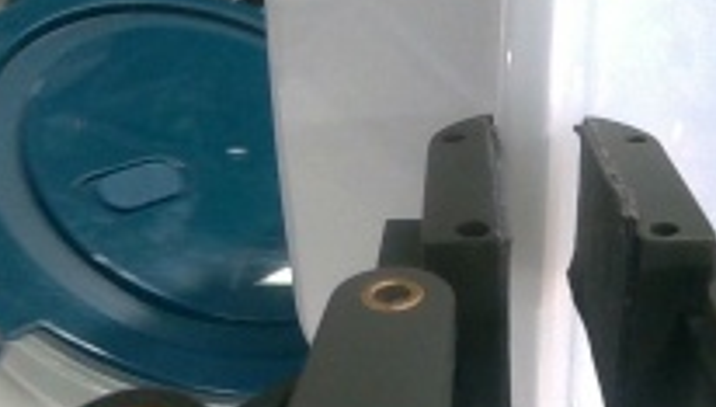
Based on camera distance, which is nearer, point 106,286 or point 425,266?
point 425,266

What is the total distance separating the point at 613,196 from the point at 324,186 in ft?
0.309

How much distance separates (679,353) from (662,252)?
1.2 cm

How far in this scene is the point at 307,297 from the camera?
0.181 m

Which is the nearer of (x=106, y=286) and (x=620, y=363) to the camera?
(x=620, y=363)

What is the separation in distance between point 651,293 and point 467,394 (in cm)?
2.4

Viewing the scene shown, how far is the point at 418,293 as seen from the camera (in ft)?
0.252

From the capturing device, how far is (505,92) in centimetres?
12.4

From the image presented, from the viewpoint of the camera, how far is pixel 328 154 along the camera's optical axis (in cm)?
16.9

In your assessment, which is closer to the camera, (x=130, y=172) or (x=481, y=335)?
(x=481, y=335)

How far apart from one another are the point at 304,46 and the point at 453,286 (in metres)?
0.094

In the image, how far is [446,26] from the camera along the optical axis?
130 millimetres

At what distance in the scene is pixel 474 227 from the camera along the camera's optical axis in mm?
86

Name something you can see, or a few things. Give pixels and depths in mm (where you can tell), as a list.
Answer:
- tray [533, 8]: 116 mm
- dark blue round plastic lid [123, 193]

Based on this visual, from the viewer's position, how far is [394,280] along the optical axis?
0.078m

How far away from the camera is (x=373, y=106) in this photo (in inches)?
6.03

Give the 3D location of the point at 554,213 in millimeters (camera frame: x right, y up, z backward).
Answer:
(34, -2, -125)

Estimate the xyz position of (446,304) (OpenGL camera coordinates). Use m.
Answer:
(0.009, -0.010, -0.074)
